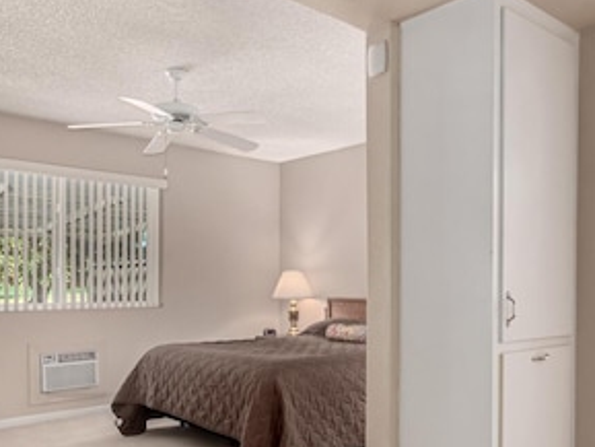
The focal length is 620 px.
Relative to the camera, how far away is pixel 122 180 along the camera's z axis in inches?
221

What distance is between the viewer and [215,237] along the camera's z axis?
6318 mm

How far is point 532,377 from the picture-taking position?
7.49 ft

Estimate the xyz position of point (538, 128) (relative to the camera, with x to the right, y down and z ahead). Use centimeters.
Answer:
(89, -34, 237)

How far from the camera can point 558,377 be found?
7.99ft

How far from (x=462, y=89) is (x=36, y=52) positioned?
2594 millimetres

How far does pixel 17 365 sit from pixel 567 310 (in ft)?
13.7

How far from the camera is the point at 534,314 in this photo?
2.30 m

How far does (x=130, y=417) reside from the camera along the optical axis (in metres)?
4.53

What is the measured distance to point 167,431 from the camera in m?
4.62

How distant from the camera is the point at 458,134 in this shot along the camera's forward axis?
225 centimetres

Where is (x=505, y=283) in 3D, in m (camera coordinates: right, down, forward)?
(0.72, 0.21, 2.16)

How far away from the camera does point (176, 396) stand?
167 inches

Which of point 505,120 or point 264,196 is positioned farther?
point 264,196

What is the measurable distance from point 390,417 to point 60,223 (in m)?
3.82

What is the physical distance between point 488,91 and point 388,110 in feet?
1.42

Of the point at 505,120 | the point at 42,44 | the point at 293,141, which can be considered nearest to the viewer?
the point at 505,120

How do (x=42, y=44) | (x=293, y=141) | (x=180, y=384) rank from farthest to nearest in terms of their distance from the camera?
(x=293, y=141) → (x=180, y=384) → (x=42, y=44)

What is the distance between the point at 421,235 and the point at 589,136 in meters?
0.84

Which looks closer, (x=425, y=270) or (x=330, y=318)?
(x=425, y=270)

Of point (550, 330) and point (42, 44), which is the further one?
point (42, 44)

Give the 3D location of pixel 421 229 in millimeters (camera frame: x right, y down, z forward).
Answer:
(464, 30, 2366)

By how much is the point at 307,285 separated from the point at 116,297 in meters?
1.96
